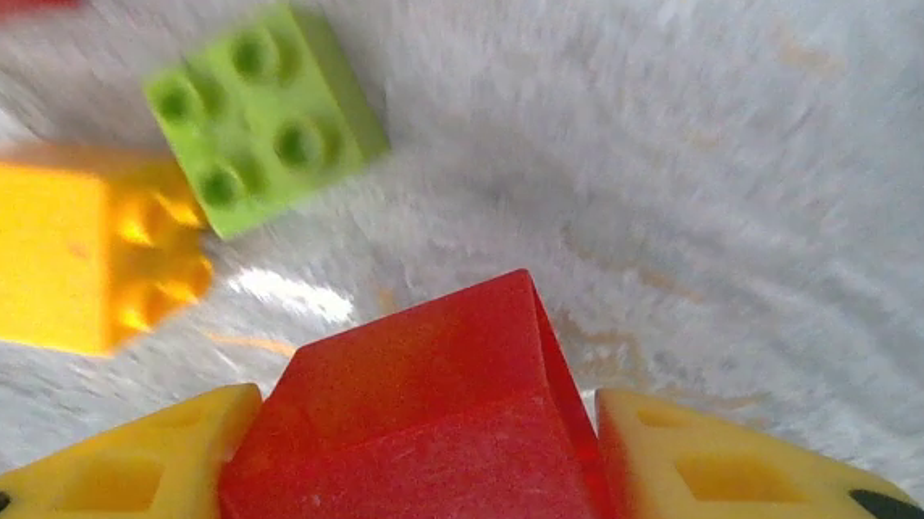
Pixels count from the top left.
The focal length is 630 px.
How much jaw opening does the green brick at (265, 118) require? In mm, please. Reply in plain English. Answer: The real-world width of the green brick at (265, 118) is close to 35 millimeters.
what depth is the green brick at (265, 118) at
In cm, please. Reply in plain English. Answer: The range from the camera to the green brick at (265, 118) is 10.7 centimeters.
